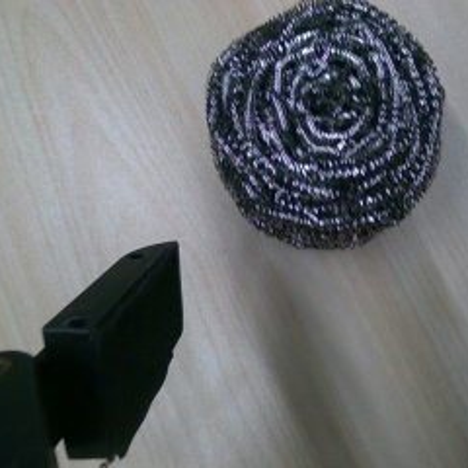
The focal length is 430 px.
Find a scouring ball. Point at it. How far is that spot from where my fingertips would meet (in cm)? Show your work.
Where the fingertips would meet: pixel (333, 258), depth: about 11.2 cm
Scouring ball: pixel (326, 125), depth: about 9.5 cm
Forward = object depth - fingertip depth = 9.5 - 11.2 = -1.7 cm
Right of the fingertips: about -0.3 cm
Down from the fingertips: about -3.1 cm
Straight-line distance = sqrt(forward^2 + right^2 + down^2) = sqrt((-1.7)^2 + (-0.3)^2 + (-3.1)^2) = 3.5 cm
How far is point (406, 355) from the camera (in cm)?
12.6
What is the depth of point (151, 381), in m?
0.077
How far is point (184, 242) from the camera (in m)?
0.134
